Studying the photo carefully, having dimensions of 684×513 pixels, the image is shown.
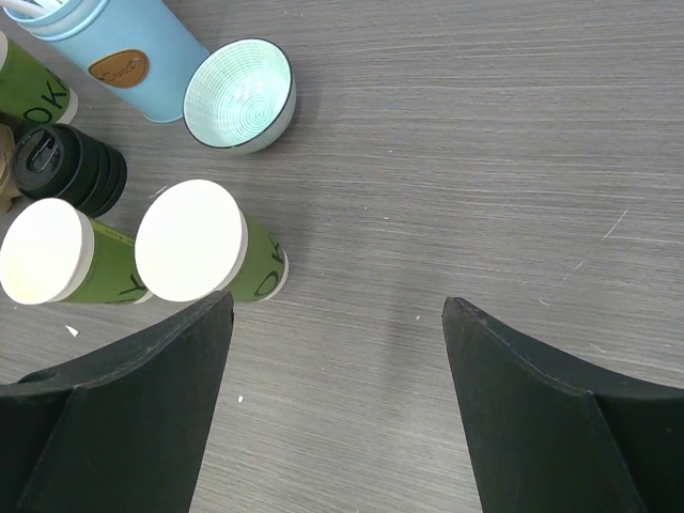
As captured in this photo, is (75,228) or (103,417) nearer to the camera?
(103,417)

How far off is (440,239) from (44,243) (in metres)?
0.323

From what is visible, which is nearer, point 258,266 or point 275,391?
point 258,266

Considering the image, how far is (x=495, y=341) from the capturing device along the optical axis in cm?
9.9

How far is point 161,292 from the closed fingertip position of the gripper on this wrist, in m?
0.186

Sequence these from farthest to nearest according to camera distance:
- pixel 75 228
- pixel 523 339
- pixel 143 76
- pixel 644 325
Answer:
pixel 143 76 → pixel 75 228 → pixel 644 325 → pixel 523 339

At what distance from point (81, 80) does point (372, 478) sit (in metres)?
0.579

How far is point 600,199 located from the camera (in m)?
0.321

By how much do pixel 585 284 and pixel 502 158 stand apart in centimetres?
12.0

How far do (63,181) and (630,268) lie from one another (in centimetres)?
51.1

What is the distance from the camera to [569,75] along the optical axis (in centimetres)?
35.0

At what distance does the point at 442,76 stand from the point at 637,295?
0.244 m

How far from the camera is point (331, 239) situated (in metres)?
0.380

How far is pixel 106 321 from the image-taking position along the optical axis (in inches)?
17.11

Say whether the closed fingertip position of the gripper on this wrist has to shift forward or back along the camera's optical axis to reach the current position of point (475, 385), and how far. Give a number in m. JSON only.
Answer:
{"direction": "back", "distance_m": 0.036}

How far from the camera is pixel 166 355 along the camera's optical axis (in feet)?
0.311

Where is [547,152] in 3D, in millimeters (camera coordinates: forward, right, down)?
(341, 167, -85)

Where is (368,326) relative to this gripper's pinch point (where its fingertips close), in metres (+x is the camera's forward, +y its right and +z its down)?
(0.203, 0.023, 0.041)

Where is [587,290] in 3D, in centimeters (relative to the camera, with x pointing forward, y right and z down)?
(30.9, 18.1, 2.5)

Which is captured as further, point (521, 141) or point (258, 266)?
point (521, 141)

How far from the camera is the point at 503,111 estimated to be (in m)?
0.360

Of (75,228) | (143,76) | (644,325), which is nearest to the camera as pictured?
(644,325)

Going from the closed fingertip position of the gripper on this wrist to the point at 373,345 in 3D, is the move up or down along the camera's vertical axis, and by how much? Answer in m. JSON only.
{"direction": "down", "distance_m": 0.056}

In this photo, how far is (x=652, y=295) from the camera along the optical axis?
296 millimetres

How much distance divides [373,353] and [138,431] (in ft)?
0.901

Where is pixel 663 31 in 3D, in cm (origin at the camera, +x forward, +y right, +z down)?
(33.6, 25.8, -18.1)

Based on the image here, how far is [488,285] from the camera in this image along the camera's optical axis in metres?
0.331
